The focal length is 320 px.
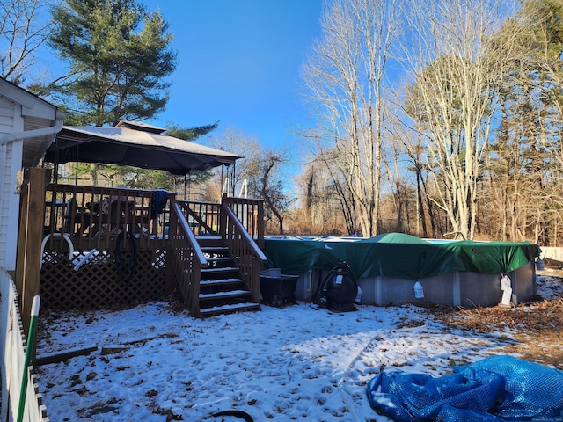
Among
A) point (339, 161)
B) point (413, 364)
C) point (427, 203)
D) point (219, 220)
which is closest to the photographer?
point (413, 364)

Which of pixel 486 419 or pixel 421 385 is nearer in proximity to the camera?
pixel 486 419

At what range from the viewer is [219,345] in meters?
3.90

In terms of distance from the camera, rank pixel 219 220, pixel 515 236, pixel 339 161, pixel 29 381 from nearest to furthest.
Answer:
pixel 29 381
pixel 219 220
pixel 515 236
pixel 339 161

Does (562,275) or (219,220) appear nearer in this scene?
(219,220)

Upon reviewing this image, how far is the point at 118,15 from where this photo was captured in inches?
614

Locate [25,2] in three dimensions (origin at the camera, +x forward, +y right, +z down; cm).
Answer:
(1535, -1213, -989)

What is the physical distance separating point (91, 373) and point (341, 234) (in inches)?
991

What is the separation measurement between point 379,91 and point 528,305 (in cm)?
1237

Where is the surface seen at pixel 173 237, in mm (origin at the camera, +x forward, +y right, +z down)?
(6141, -2039, 508)

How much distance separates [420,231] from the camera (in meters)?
25.8

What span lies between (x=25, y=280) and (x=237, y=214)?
453 centimetres

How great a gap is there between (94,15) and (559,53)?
2043 cm

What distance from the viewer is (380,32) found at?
1580 centimetres

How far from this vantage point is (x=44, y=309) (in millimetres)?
5195

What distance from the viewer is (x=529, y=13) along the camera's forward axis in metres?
14.0

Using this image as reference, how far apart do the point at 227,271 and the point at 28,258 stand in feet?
11.5

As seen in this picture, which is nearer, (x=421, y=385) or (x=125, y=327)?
(x=421, y=385)

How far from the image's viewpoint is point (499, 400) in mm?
2504

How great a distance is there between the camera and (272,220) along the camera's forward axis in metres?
28.8

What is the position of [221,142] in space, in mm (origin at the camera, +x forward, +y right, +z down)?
(31625, -5873, -6645)

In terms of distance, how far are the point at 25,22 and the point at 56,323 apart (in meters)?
17.7

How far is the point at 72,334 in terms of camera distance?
13.8 ft
